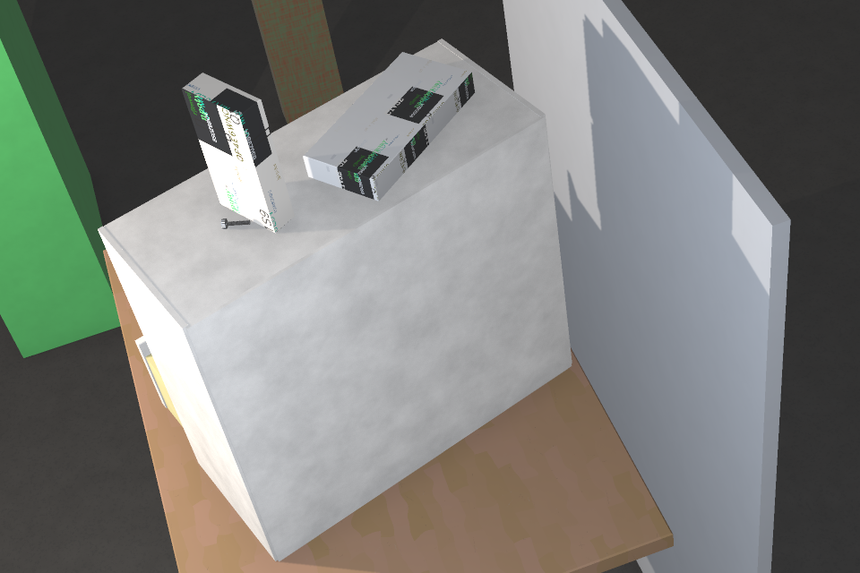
Can you tell how far the box @ (239, 151) is from the camera? Report lengths in cm. No need to be exact. Digits only.
=> 152
I'd like the distance from the camera to point (93, 260). Report lengths in cm. No need to be exact. Digits only.
=> 310
how far away is point (545, 286) from the camera in this shot
Report lengths in cm. No need to be exact. Digits only.
=> 185
what depth is point (342, 495) at
Report lengths in cm. No need to be exact. Digits only.
=> 184
